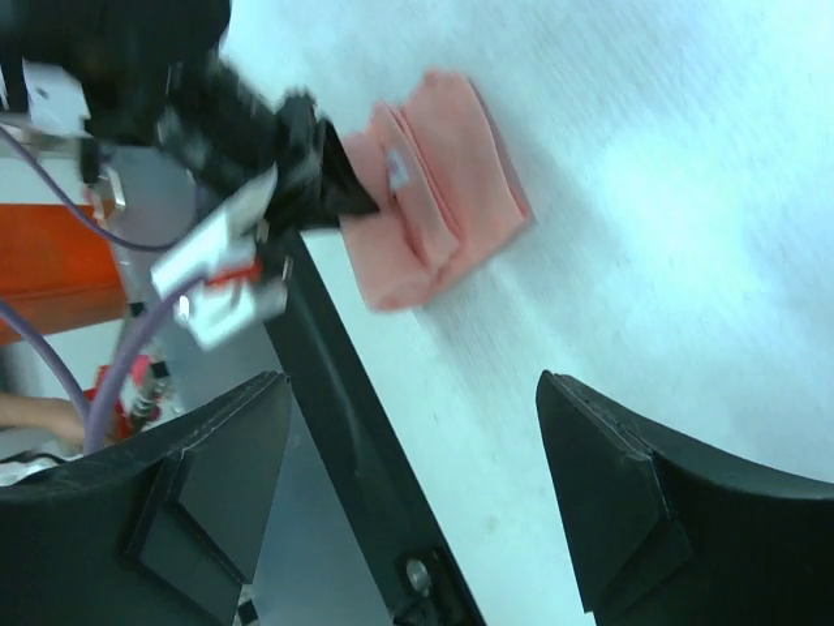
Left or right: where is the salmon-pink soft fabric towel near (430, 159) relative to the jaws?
For the salmon-pink soft fabric towel near (430, 159), it's right.
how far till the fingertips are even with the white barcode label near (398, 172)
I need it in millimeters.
I'd say 221 millimeters.
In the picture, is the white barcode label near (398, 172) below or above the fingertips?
In the picture, the white barcode label near (398, 172) is above the fingertips.
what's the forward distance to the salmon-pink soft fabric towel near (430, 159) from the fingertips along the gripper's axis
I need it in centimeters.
22.1 centimeters ahead.
